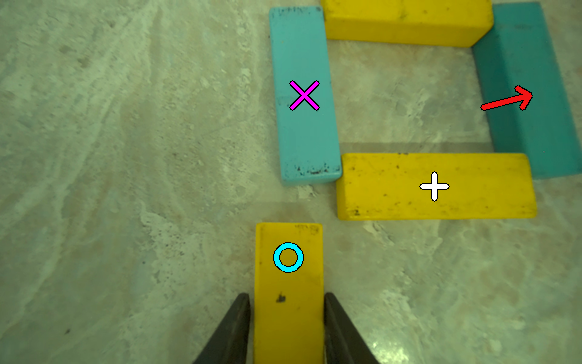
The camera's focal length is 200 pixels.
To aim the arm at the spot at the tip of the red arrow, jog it 123 mm right and 80 mm up.
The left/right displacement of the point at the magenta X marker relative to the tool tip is 8 mm right.
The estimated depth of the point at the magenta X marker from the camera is 100 mm.
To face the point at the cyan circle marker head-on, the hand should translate 1 mm right and 28 mm up.
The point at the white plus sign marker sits 85 mm from the gripper's fingertips.
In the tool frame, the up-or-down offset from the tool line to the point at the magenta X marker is 80 mm up.
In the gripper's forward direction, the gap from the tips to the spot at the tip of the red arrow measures 50 mm.
